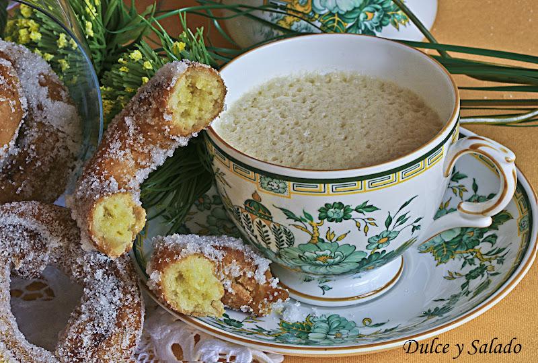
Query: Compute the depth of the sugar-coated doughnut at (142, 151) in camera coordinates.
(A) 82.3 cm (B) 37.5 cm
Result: (B) 37.5 cm
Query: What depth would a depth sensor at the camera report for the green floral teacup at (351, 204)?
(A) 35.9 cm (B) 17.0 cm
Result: (A) 35.9 cm
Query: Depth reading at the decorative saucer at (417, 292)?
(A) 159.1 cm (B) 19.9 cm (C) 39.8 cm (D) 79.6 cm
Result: (C) 39.8 cm
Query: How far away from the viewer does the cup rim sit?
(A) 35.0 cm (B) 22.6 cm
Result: (A) 35.0 cm
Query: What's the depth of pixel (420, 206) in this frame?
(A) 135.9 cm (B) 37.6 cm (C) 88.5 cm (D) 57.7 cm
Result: (B) 37.6 cm
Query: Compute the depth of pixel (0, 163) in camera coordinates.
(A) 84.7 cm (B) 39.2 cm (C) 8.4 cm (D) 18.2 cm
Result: (B) 39.2 cm
